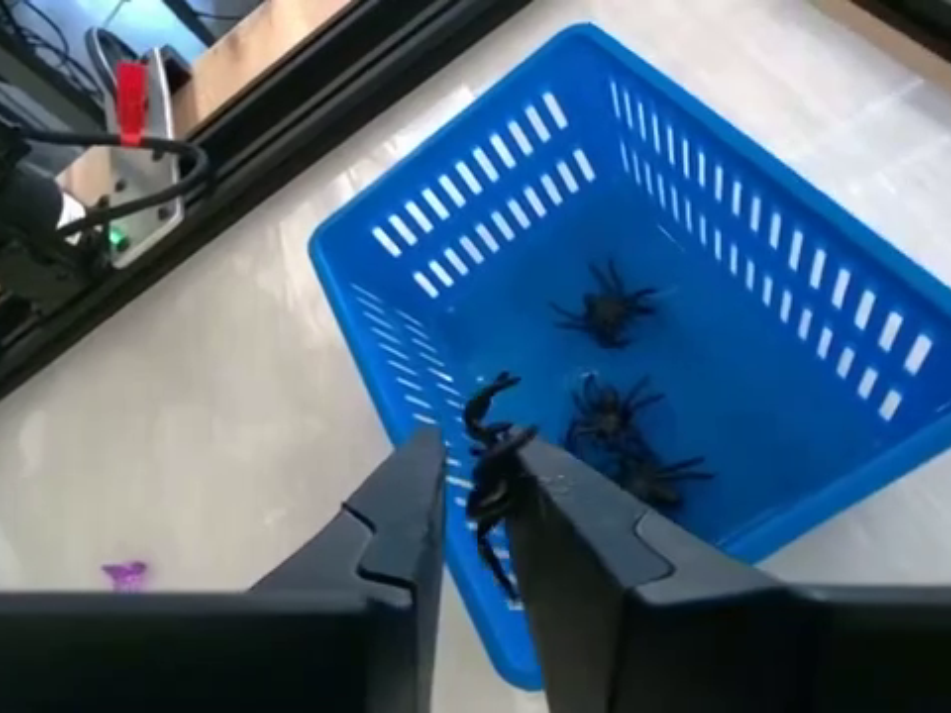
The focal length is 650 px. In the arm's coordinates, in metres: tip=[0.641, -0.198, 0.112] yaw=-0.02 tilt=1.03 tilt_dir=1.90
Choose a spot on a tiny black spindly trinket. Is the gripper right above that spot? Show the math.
Tiny black spindly trinket: pixel (502, 468)
Where the gripper would land: (632, 585)
Offset right in the image ≈ 0.003 m
Offset up in the image ≈ -0.001 m
Image right, in the arm's axes = (cos(yaw), sin(yaw)) = (cos(-0.02), sin(-0.02)) = (1.000, -0.020)
Image up, in the arm's axes = (-sin(yaw), cos(yaw)) = (0.020, 1.000)
Move = offset right × image right + offset up × image up = 0.003 × (1.000, -0.020) + (-0.001) × (0.020, 1.000) = (0.003, -0.001) m
Target = tip + move = (0.641, -0.198) + (0.003, -0.001) = (0.644, -0.199) m
Distance to move = √(0.003² + (-0.001)²) = 0.003 m
Lined up (within 0.02 m)? 0.003 < 0.02, so yes
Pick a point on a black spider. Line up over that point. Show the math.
Black spider: pixel (613, 307)
Where the gripper would land: (632, 585)
Offset right in the image ≈ 0.011 m (as if seen from straight overhead; perspective puts the point's pixel left of the landing spot)
Offset up in the image ≈ 0.084 m
Image right, in the arm's axes = (cos(yaw), sin(yaw)) = (cos(-0.02), sin(-0.02)) = (1.000, -0.020)
Image up, in the arm's axes = (-sin(yaw), cos(yaw)) = (0.020, 1.000)
Move = offset right × image right + offset up × image up = 0.011 × (1.000, -0.020) + 0.084 × (0.020, 1.000) = (0.013, 0.084) m
Target = tip + move = (0.641, -0.198) + (0.013, 0.084) = (0.654, -0.114) m
Distance to move = √(0.013² + 0.084²) = 0.085 m
Lined up before the move (within 0.02 m)? 0.085 ≥ 0.02, so no
